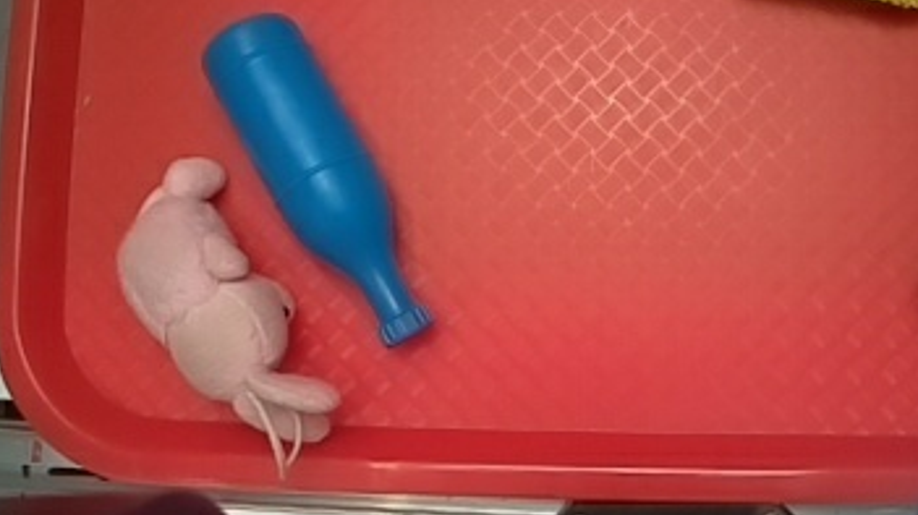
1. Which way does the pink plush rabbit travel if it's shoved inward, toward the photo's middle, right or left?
right
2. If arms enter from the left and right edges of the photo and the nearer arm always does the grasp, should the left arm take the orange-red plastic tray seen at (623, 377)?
no
